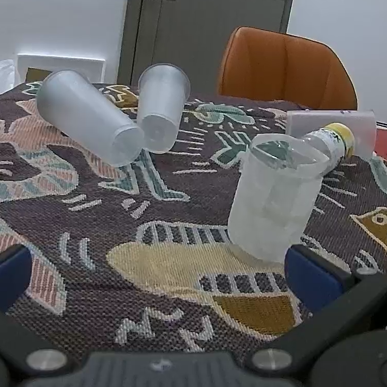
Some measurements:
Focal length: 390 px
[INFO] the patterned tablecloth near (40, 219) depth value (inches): 13.0
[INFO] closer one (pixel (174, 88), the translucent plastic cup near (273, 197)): translucent plastic cup near (273, 197)
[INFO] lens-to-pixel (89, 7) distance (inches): 67.4
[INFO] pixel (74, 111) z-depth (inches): 17.6
